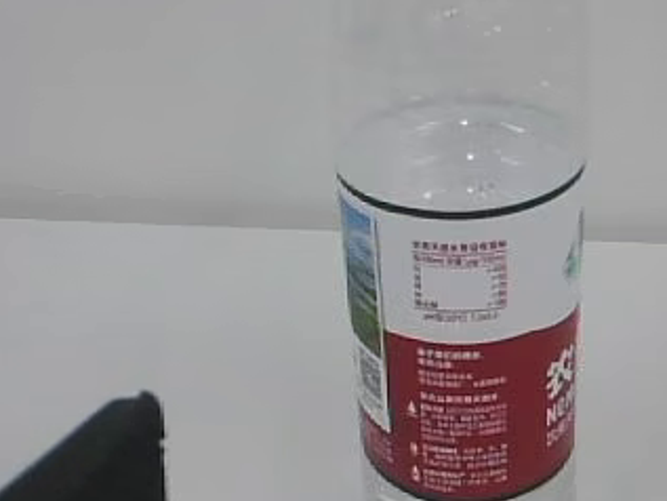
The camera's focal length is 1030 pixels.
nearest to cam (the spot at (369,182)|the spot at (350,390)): The spot at (369,182).
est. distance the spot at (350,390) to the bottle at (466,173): 16.2 cm.
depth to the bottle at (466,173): 22.7 cm.
